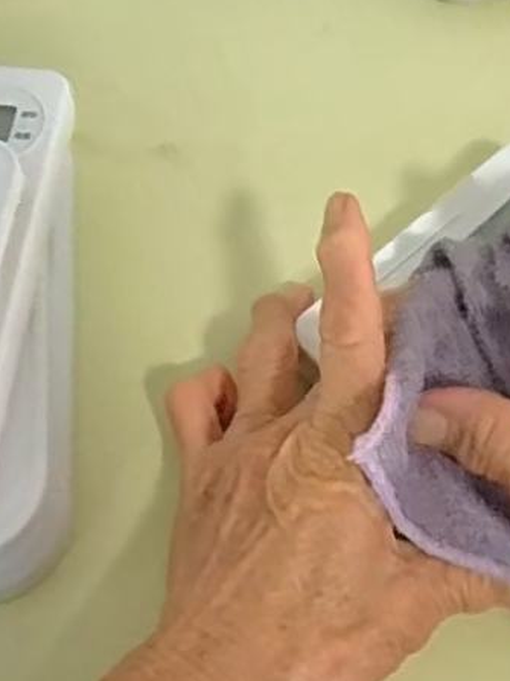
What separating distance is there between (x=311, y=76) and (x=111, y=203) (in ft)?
0.367

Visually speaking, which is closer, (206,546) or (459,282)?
(206,546)

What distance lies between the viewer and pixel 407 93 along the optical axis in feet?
1.285

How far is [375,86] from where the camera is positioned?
0.395 meters

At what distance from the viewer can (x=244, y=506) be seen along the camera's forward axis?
25.9 cm

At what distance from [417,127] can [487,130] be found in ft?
0.099

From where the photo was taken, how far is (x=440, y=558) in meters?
0.265

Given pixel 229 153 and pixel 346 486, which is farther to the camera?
pixel 229 153

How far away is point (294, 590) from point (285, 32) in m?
0.270

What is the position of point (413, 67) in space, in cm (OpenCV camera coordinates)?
(7.1, -12.3, 39.9)

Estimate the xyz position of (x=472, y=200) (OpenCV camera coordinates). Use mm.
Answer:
(83, -54, 340)

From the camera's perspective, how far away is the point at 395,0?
418 millimetres

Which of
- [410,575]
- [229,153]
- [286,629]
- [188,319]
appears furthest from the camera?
[229,153]

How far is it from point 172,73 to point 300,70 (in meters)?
0.058

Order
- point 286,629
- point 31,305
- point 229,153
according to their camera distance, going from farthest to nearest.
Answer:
point 229,153 → point 31,305 → point 286,629

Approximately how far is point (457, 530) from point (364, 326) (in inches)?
2.74

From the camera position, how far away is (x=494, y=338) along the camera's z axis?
293 millimetres

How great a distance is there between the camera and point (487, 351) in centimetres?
29.3

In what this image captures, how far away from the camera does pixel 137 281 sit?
34.1 centimetres

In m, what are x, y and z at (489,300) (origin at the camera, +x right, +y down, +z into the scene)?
(0.077, -0.013, 0.290)

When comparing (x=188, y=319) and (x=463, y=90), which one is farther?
(x=463, y=90)

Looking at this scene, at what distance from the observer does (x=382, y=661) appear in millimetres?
246

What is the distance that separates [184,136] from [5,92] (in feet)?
0.286
